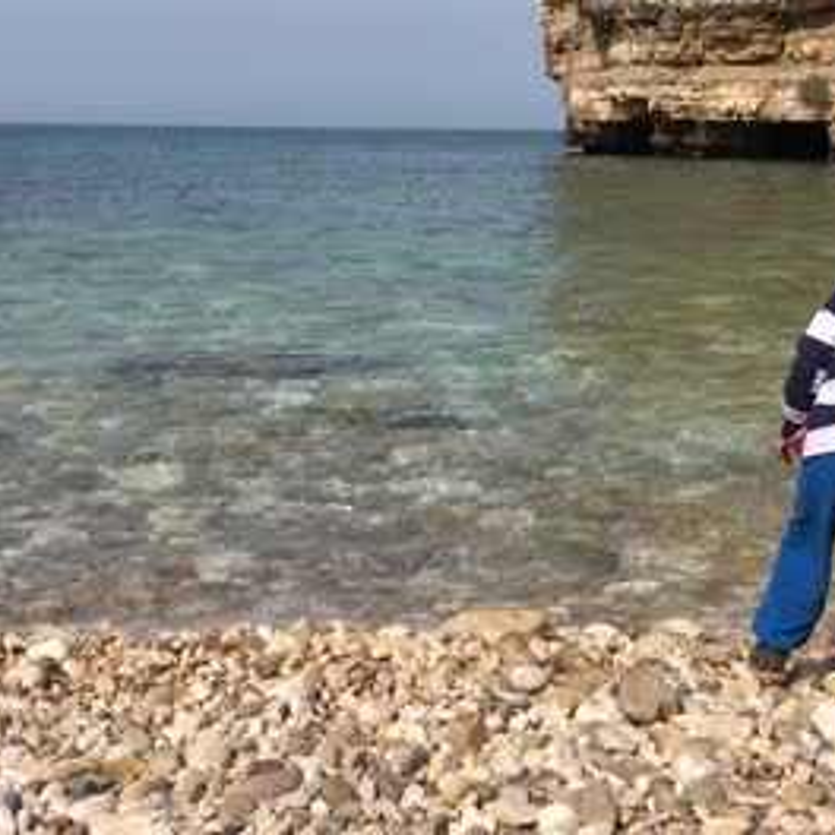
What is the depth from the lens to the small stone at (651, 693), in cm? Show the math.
Edge pixels: (615, 695), (680, 695)
Actual size parallel to the image plane ≈ 23.6 cm
Size in the image = 680 - 615 = 65 px
Focal length ≈ 1290 px
Depth = focal length * actual size / size in the image = 1290 * 23.6 / 65 = 468.4 cm
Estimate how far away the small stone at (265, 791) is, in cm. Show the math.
Edge pixels: (219, 814), (298, 769)
Actual size parallel to the image plane ≈ 28.6 cm
Size in the image = sqrt((298 - 219)^2 + (814 - 769)^2) = 91 px
Depth = focal length * actual size / size in the image = 1290 * 28.6 / 91 = 405.4 cm
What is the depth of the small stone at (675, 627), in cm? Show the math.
Edge pixels: (656, 622), (702, 634)
Actual size parallel to the image plane ≈ 21.5 cm
Size in the image = sqrt((702 - 656)^2 + (634 - 622)^2) = 48 px
Depth = focal length * actual size / size in the image = 1290 * 21.5 / 48 = 577.8 cm
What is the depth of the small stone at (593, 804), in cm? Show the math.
Edge pixels: (568, 802), (618, 803)
Actual size parallel to the image plane ≈ 15.2 cm
Size in the image = sqrt((618 - 568)^2 + (803 - 802)^2) = 50 px
Depth = focal length * actual size / size in the image = 1290 * 15.2 / 50 = 392.2 cm
